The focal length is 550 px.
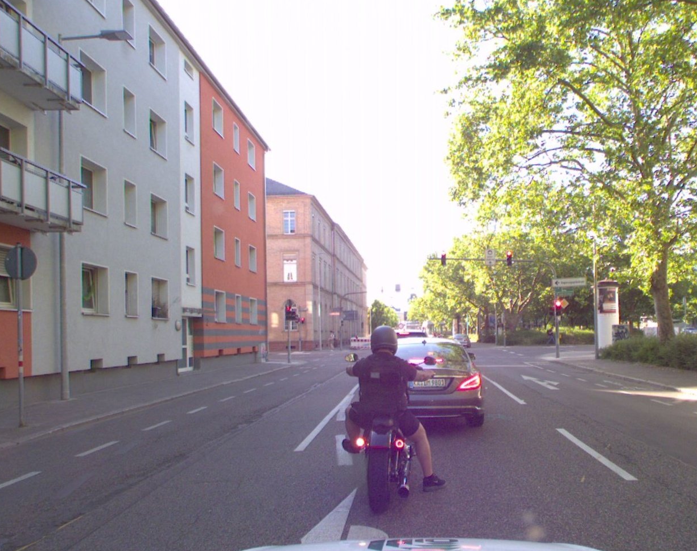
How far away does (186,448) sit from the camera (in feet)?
25.7

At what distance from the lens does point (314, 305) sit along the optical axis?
169 feet

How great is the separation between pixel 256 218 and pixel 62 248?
682 inches

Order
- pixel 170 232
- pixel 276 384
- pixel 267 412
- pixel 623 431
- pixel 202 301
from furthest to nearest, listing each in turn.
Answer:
pixel 202 301 → pixel 170 232 → pixel 276 384 → pixel 267 412 → pixel 623 431

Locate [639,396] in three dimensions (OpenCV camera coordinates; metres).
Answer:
(6.78, 2.74, 11.96)

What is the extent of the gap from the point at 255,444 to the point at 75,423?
4669 mm

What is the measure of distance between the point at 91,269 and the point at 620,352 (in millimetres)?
20022

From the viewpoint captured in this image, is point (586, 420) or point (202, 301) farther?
point (202, 301)

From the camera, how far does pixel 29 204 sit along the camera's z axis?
11.7 meters

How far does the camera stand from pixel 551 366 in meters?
23.1

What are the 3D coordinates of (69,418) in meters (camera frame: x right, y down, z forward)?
(-5.36, 2.77, 11.16)

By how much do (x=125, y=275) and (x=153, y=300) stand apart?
6.55 feet

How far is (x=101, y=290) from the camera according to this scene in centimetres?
1623

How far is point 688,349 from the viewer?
54.0ft

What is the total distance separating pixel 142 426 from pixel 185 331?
12391 millimetres

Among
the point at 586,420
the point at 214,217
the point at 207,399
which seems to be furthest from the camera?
the point at 214,217

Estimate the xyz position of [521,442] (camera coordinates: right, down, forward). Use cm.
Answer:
(239, 225, 717)

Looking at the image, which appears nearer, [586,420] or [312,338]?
[586,420]

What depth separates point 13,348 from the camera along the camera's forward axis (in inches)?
492

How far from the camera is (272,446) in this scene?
7615 mm

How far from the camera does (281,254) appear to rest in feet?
164

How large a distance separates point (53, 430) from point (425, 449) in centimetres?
760

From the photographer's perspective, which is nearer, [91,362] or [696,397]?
[696,397]
